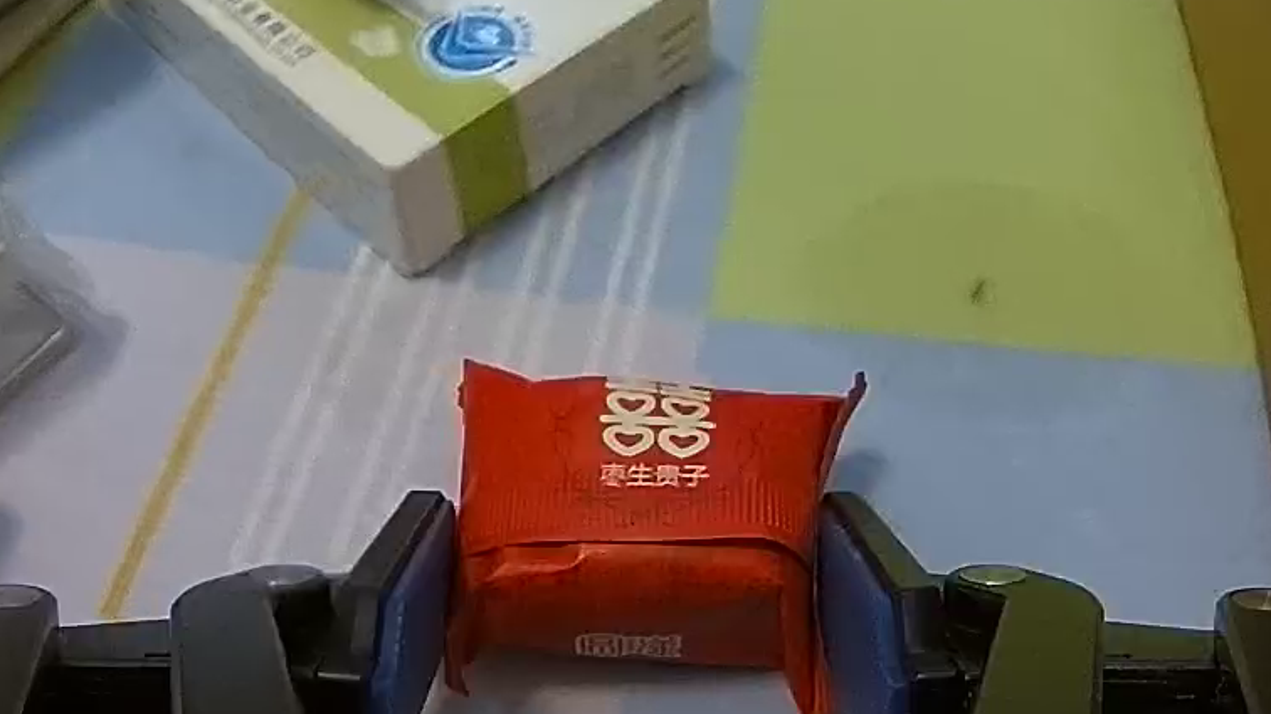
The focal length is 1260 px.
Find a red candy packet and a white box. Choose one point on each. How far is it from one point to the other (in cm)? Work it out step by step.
Red candy packet: at (631, 516), depth ≈ 13.2 cm
White box: at (416, 84), depth ≈ 20.3 cm
Offset across the image ≈ 6.4 cm
Depth offset = 20.3 - 13.2 = 7.1 cm
Total distance = √(offset across the image² + depth offset²) = √(6.4² + 7.1²) = 9.6 cm
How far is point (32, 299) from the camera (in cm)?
18.6
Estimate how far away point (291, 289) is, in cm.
20.7
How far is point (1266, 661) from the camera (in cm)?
7.6
